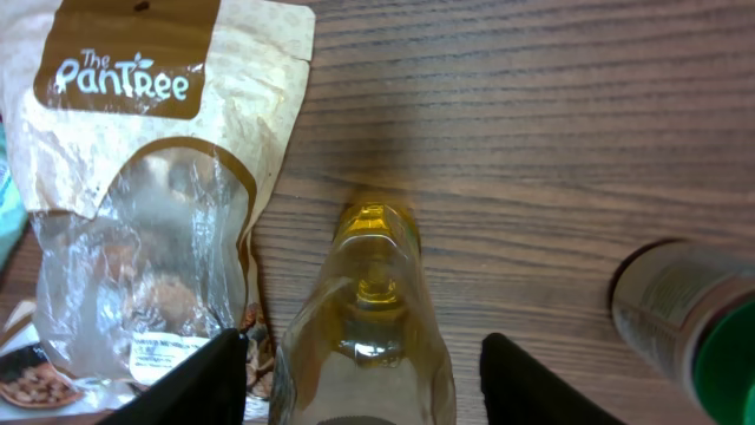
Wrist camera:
How far apart sideways are the gripper tips and the bottle located at (682, 302), and in what direction, in centimeters? 13.1 cm right
Give me the range from the camera to the bottle located at (682, 302). (in centimeters) about 16.1 cm
